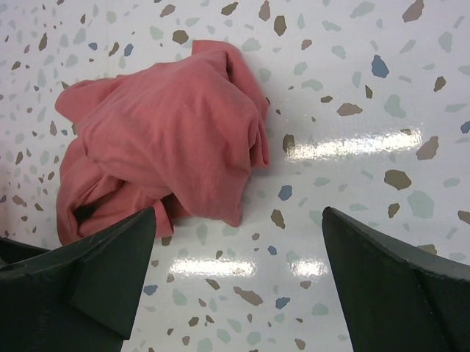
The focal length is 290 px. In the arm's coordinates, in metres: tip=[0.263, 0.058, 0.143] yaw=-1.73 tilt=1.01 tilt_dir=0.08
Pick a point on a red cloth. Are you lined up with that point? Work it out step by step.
Red cloth: at (170, 141)
Going straight down, the gripper lands at: (288, 211)
Gap right in the picture ≈ -0.068 m
Gap up in the picture ≈ 0.052 m
Picture right, in the arm's axes = (cos(yaw), sin(yaw)) = (cos(-1.73), sin(-1.73)) = (-0.159, -0.987)
Picture up, in the arm's axes = (-sin(yaw), cos(yaw)) = (0.987, -0.159)
Move = gap right * picture right + gap up * picture up = -0.068 * (-0.159, -0.987) + 0.052 * (0.987, -0.159) = (0.062, 0.059) m
New position = tip + move = (0.263, 0.058) + (0.062, 0.059) = (0.325, 0.117) m
Length of the move = sqrt(0.062^2 + 0.059^2) = 0.086 m
Lined up (within 0.02 m)? 0.086 >= 0.02, so no
